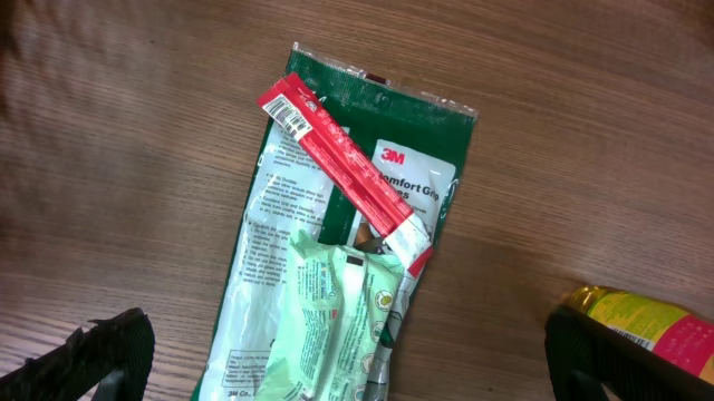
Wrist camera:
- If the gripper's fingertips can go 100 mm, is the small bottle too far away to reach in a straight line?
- Yes.
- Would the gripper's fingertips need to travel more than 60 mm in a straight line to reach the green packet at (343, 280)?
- Yes.
